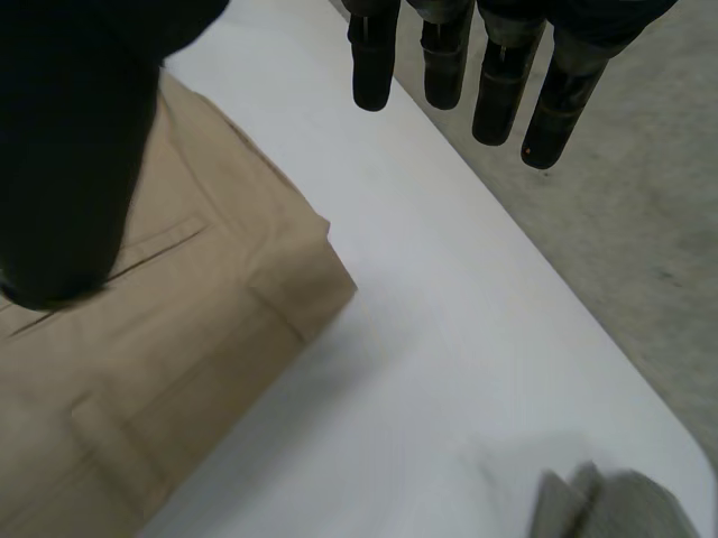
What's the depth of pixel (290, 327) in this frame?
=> 31.6 centimeters
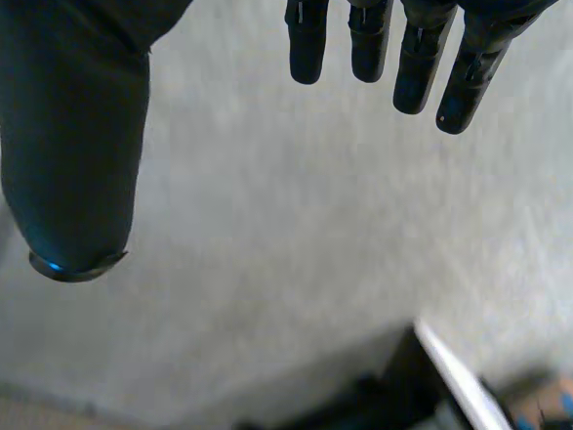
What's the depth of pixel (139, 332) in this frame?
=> 85.6 centimeters
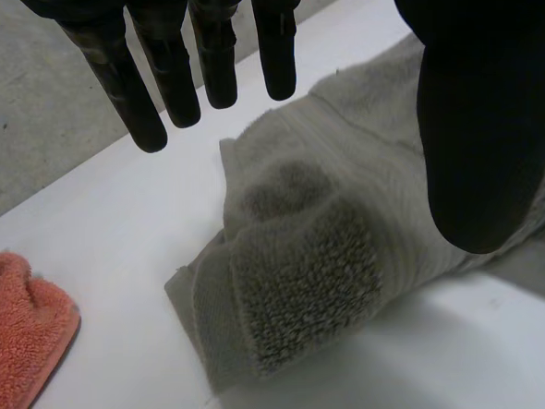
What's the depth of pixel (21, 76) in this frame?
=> 51.9 centimeters
